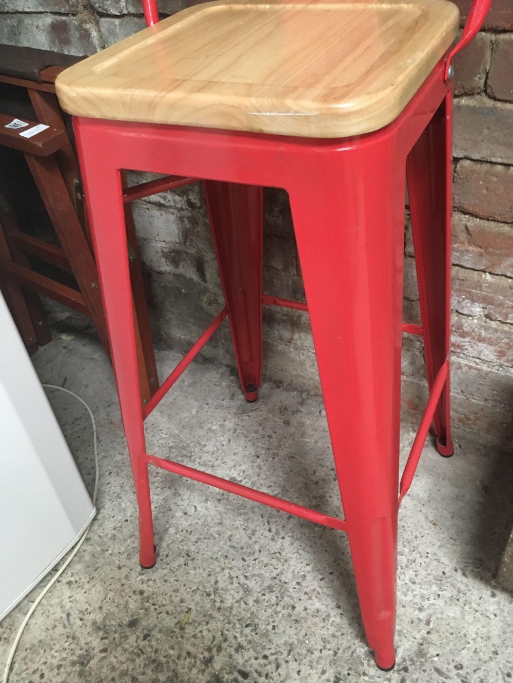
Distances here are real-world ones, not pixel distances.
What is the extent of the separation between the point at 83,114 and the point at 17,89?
76 centimetres

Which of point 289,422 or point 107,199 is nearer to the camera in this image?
point 107,199

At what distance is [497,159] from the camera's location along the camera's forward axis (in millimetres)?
845

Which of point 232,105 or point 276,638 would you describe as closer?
point 232,105

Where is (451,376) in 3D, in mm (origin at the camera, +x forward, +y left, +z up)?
(1133, -406, -74)

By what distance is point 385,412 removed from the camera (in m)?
0.62

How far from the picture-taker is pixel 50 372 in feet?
5.11

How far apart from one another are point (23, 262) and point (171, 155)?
113 centimetres

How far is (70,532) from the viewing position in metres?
1.08

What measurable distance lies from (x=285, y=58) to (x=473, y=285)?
0.59 meters

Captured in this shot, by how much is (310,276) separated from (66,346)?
127cm

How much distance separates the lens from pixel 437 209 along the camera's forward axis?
2.72ft

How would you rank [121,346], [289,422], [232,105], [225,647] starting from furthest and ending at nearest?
1. [289,422]
2. [225,647]
3. [121,346]
4. [232,105]

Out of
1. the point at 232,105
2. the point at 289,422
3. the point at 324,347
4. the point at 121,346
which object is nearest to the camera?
the point at 232,105

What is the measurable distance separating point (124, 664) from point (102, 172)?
807 millimetres

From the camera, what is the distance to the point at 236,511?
114cm

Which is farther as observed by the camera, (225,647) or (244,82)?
(225,647)

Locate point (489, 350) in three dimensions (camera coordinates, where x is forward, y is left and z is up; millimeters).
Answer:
(1049, -449, -18)

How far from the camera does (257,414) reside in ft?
4.42

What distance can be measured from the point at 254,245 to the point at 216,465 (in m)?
0.51

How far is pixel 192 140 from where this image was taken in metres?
0.54

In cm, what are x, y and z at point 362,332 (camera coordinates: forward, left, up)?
(56, -11, 1)

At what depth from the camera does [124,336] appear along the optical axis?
0.74m
